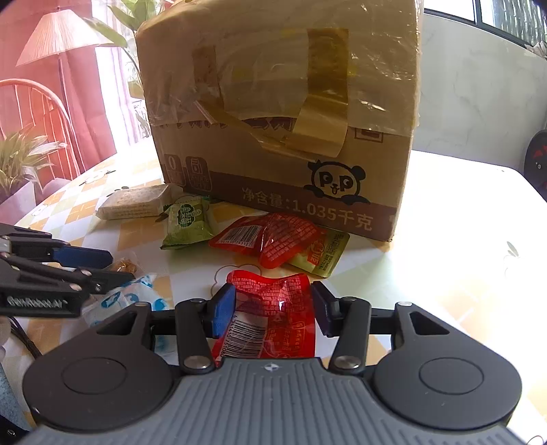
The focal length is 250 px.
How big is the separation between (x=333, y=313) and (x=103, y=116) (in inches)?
27.34

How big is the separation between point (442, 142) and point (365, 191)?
1.496 metres

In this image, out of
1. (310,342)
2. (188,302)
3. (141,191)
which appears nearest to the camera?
(188,302)

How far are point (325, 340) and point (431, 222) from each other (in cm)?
17.7

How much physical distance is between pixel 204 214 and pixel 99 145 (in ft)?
1.678

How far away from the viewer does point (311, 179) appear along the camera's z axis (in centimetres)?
20.7

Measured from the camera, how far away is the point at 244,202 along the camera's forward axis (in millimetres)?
264

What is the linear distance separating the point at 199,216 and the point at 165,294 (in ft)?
0.276

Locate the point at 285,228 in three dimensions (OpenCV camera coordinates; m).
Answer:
(0.011, 0.002, 0.207)

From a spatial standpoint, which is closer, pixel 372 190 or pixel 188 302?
pixel 188 302

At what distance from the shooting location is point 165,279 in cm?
19.3

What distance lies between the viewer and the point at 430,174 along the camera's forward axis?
1.025ft

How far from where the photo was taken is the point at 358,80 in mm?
142

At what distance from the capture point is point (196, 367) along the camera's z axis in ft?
0.178

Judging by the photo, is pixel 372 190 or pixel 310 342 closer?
pixel 310 342

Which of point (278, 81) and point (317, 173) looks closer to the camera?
point (278, 81)

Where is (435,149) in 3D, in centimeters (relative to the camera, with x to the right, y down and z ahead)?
(99.9, -46.9, 127.3)

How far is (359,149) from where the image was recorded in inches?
6.76

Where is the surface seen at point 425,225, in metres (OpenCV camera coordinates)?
(0.153, -0.002, 0.221)

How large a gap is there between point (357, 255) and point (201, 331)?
15.7 centimetres

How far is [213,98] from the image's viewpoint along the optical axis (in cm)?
20.4

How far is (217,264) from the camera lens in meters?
0.203

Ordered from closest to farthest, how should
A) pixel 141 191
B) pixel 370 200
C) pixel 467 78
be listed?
pixel 370 200 → pixel 141 191 → pixel 467 78
